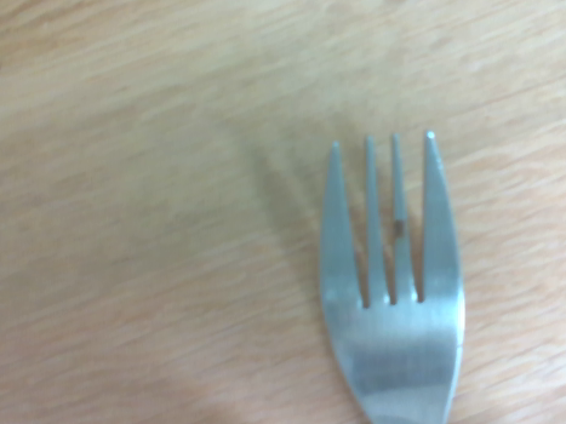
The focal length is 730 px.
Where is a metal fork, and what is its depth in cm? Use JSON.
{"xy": [396, 347], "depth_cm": 14.8}
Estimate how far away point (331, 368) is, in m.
0.15
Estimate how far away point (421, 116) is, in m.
0.15
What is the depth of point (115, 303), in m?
0.15
